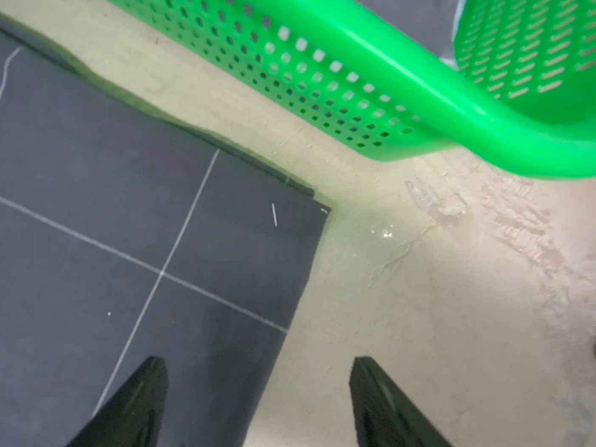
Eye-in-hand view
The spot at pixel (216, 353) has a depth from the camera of 14 cm.
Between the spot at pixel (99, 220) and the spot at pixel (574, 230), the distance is 31 cm.
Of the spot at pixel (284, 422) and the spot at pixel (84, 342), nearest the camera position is the spot at pixel (84, 342).
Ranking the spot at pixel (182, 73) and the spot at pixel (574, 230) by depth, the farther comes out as the spot at pixel (574, 230).
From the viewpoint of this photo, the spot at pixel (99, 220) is 13 cm away.
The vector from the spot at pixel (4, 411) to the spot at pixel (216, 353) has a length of 9 cm.
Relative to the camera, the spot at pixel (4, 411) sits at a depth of 11 cm.
